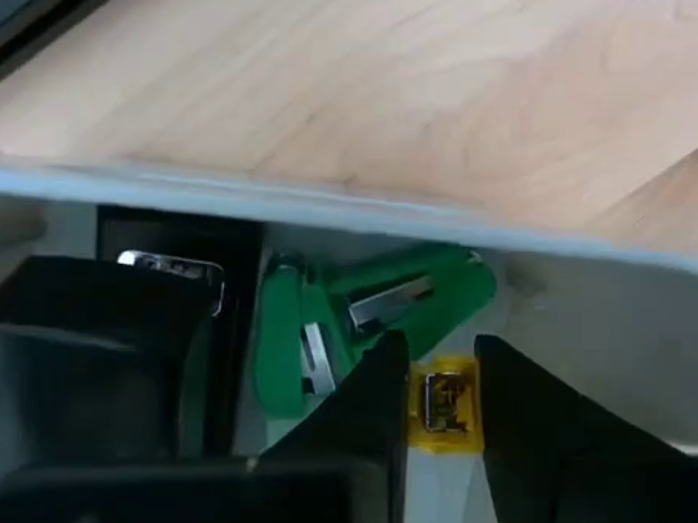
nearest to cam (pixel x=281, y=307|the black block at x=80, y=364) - The black block at x=80, y=364
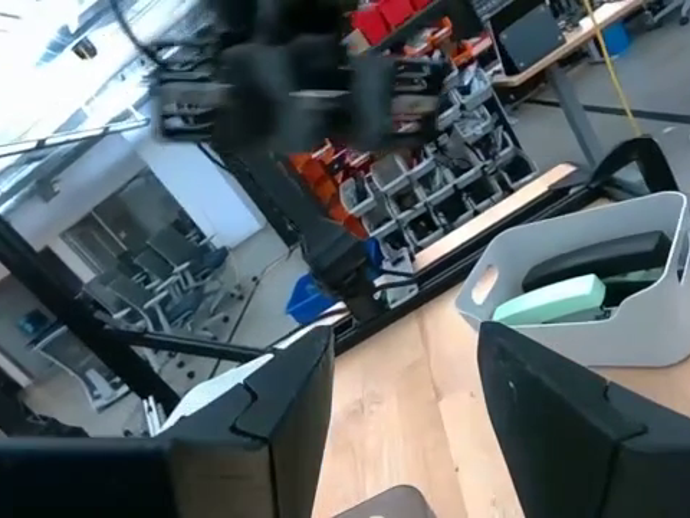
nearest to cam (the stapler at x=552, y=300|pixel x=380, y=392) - The stapler at x=552, y=300
